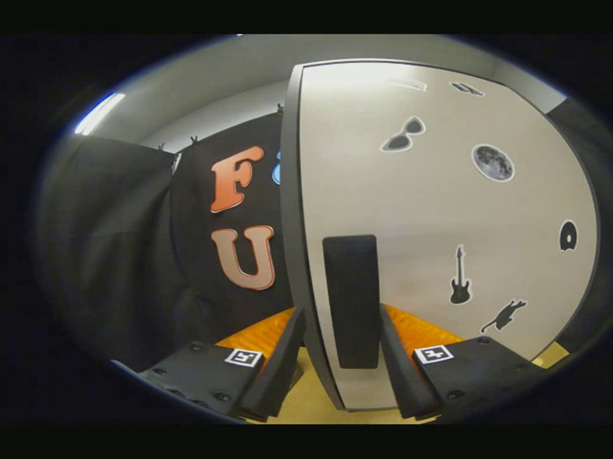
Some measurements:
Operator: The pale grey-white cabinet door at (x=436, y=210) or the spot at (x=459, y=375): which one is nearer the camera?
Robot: The nearer one is the spot at (x=459, y=375).
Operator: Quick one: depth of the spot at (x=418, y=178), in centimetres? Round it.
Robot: Looks like 13 cm.
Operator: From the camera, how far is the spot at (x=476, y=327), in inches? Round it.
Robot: I'd say 5 in.
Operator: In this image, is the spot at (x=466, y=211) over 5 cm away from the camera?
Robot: Yes
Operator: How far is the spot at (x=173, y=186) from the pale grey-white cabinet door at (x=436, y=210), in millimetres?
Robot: 1325 mm
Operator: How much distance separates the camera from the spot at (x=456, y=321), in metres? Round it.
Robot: I'd estimate 0.12 m.
